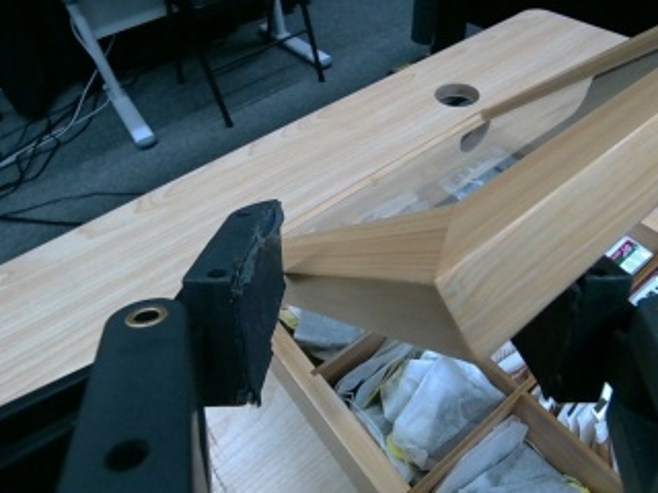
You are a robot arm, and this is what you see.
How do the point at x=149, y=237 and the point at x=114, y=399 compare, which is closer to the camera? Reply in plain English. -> The point at x=149, y=237 and the point at x=114, y=399 differ in depth, and the closer of them is the point at x=114, y=399.
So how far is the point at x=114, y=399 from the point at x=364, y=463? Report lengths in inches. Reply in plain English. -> The point at x=364, y=463 lies at a distance from the point at x=114, y=399 of about 6.0 inches.
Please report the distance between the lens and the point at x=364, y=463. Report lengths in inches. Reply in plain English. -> The depth of the point at x=364, y=463 is 7.4 inches.
